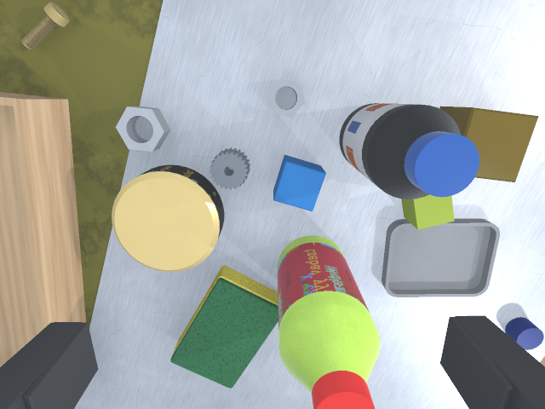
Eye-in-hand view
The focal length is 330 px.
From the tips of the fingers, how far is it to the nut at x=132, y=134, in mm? 216 mm
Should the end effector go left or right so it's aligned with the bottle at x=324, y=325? Right
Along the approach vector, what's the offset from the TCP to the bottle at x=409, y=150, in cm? 7.9 cm
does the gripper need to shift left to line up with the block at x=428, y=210 No
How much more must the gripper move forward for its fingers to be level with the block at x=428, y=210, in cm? 15.7 cm
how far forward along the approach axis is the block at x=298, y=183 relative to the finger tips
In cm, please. 15.7 cm
